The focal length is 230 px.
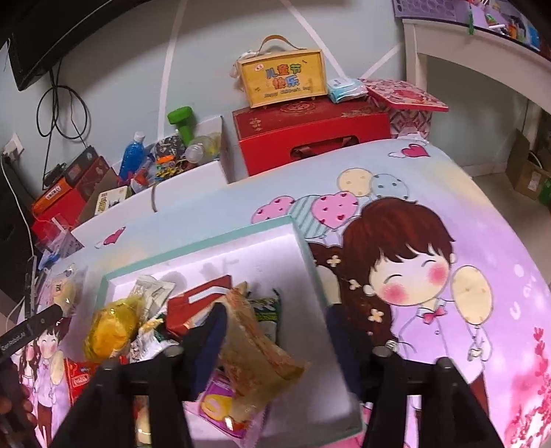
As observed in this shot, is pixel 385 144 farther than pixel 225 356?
Yes

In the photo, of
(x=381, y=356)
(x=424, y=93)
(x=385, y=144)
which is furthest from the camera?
(x=424, y=93)

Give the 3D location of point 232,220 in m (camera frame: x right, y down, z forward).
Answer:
(-0.062, -0.006, 0.322)

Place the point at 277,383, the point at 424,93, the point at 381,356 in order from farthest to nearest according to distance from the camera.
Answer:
the point at 424,93
the point at 277,383
the point at 381,356

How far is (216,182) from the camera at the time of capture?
0.396 meters

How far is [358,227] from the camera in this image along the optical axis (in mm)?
257

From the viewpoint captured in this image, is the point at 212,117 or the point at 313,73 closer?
the point at 313,73

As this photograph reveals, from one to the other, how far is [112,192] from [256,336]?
560 mm

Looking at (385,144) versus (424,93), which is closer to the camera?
(385,144)

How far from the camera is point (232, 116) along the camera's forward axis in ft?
1.977

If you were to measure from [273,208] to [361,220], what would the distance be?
0.121 m

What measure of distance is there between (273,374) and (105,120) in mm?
769

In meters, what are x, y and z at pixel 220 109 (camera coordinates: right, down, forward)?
(-0.155, -0.333, 0.583)

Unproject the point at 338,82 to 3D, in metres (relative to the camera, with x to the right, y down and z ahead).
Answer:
(0.157, -0.365, 0.483)

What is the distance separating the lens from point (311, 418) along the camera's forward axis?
133 mm

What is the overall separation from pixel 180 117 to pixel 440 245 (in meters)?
0.616

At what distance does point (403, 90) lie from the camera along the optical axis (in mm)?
445

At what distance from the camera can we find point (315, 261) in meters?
0.245

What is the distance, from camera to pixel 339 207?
288 millimetres

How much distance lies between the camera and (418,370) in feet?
0.200

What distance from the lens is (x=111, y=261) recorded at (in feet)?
1.048

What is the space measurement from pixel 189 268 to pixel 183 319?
0.293 ft

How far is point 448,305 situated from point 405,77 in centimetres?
75.6
